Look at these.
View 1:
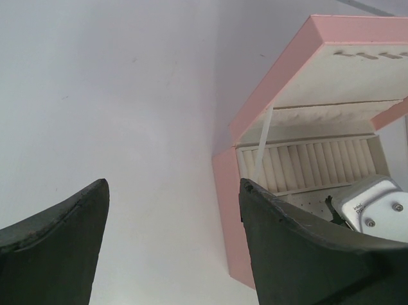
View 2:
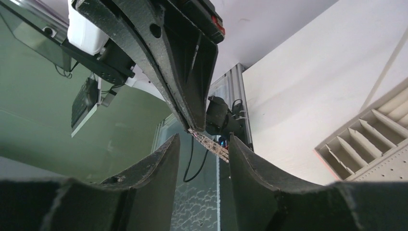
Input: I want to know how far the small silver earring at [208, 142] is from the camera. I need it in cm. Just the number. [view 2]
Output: 17.3
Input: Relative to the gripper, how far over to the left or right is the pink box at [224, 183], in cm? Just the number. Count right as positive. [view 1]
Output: 6.8
